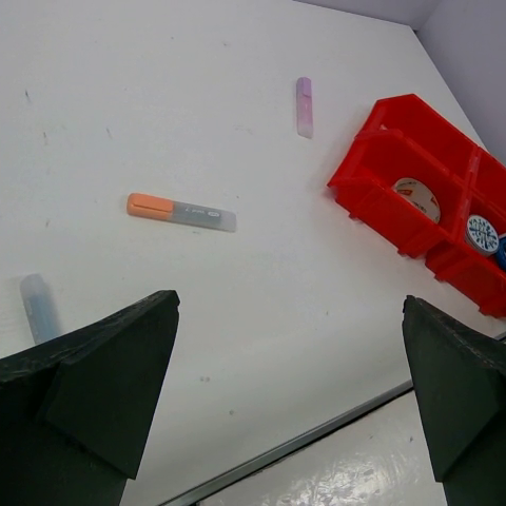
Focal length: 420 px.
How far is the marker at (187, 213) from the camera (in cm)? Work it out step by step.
Physical size ≈ 11.7 cm
Endpoints: (128, 203), (235, 221)
Size in the image = √((235 − 128)² + (221 − 203)²) = 109 px
Depth = focal length × physical size ÷ size in the image = 420 × 11.7 ÷ 109 = 45.1 cm
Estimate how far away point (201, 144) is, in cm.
51.8
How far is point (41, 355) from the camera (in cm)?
8.6
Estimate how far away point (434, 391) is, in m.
0.111
